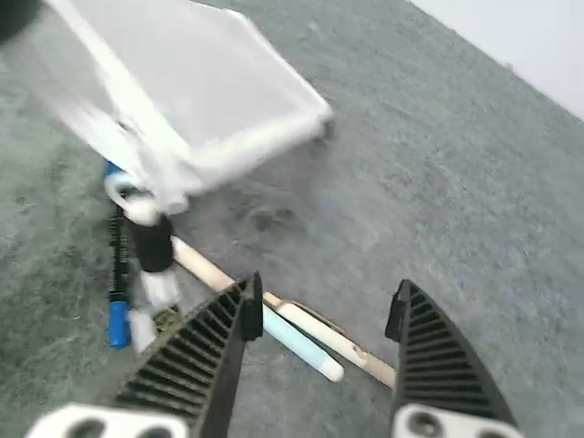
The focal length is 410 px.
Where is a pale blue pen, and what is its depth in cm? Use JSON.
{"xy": [297, 345], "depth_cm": 25.8}
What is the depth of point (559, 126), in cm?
40.6
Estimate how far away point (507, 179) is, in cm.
35.6
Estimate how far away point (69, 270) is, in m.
0.256
